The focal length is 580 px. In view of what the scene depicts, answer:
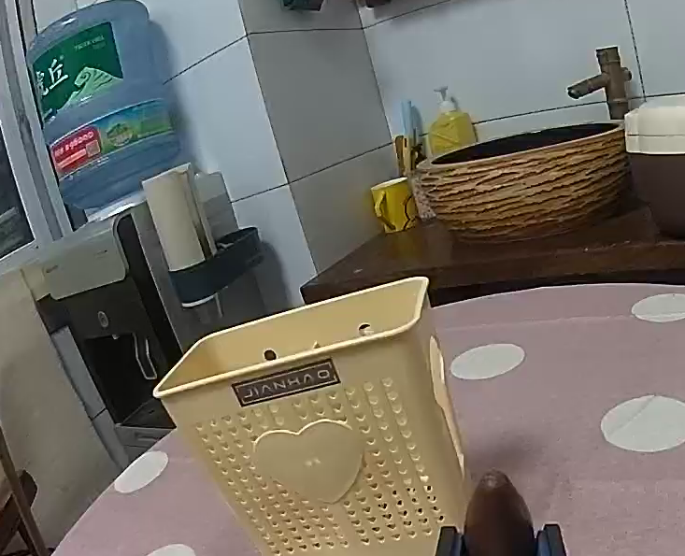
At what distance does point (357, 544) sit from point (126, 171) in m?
0.914

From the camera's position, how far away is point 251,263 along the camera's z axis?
1074 mm

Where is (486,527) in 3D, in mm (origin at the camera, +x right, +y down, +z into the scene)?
(29, 52, 109)

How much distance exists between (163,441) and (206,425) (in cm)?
37.8

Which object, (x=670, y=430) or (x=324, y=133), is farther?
(x=324, y=133)

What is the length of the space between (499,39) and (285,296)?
27.80 inches

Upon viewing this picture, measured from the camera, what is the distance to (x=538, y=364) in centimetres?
48.3

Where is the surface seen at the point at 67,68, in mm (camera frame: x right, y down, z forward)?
(-529, -404, 938)

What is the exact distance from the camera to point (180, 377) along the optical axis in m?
0.306

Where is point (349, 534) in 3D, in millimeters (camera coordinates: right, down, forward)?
(0, 138, 291)

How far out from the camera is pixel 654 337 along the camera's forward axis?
45.7 cm

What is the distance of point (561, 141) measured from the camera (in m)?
1.050

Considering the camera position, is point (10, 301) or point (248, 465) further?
point (10, 301)

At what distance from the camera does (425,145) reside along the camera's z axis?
1262 millimetres

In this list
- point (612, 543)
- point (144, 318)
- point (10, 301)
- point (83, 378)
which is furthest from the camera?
point (83, 378)

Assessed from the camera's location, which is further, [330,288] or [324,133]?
[324,133]

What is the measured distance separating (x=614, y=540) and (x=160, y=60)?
1177mm

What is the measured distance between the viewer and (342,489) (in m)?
0.278

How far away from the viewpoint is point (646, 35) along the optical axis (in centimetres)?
97.9

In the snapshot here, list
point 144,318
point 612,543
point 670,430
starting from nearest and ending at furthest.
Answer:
1. point 612,543
2. point 670,430
3. point 144,318

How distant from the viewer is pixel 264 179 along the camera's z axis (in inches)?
43.15

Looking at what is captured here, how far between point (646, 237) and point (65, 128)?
3.304ft

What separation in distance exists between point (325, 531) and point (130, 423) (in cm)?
99.3
